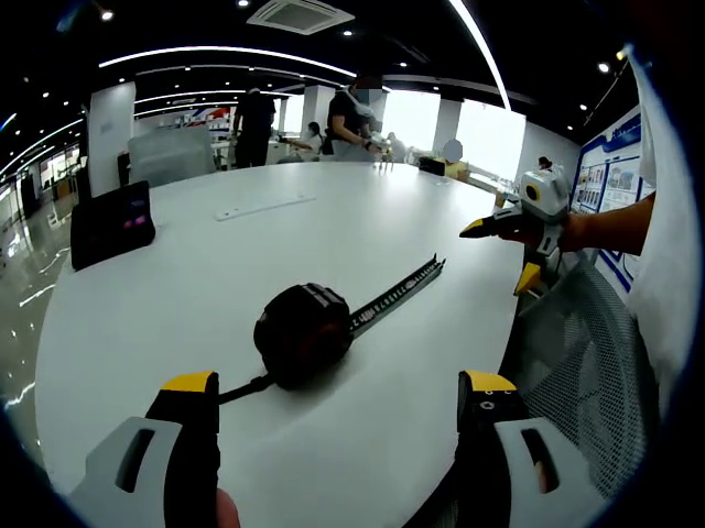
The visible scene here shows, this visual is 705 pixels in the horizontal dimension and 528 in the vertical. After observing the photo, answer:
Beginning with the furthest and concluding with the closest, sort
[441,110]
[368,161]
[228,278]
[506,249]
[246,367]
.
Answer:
[441,110], [368,161], [506,249], [228,278], [246,367]

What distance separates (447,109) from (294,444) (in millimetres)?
6008

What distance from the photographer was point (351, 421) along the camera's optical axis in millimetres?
174

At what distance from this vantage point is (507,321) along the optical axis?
30.0 cm

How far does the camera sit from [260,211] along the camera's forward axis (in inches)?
21.44

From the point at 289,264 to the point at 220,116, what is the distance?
711.9 cm

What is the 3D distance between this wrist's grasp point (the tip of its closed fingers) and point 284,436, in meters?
0.108

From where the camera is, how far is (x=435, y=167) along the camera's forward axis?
1.829 meters

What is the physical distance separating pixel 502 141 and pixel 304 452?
18.367 ft

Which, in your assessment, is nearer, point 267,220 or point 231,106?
point 267,220

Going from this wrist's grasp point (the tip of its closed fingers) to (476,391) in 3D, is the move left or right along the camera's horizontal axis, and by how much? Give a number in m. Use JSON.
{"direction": "right", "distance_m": 0.054}

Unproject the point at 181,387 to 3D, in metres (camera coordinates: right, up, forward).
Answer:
(-0.070, -0.052, 0.071)

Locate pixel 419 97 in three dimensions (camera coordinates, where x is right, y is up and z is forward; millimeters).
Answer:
(1820, 4180, 4458)

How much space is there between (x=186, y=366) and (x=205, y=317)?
2.94 inches

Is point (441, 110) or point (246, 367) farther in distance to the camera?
point (441, 110)

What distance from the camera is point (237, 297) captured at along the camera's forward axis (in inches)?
11.28

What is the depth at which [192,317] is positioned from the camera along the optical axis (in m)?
0.242

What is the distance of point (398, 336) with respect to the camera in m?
0.266

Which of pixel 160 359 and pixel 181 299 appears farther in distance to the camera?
pixel 181 299

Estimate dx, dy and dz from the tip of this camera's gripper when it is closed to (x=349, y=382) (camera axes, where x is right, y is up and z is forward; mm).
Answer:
(1, -56, 94)

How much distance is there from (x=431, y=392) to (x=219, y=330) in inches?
9.57

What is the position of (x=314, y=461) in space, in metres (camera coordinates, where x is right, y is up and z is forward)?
(-0.025, -0.159, 0.138)

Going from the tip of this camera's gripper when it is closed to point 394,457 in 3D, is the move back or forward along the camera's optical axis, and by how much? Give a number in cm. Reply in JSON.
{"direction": "forward", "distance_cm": 3.0}

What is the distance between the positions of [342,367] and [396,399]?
0.064m

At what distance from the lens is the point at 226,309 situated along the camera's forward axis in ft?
0.868

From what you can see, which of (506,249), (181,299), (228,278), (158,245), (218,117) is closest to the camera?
(181,299)

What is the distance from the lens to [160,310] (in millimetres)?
237
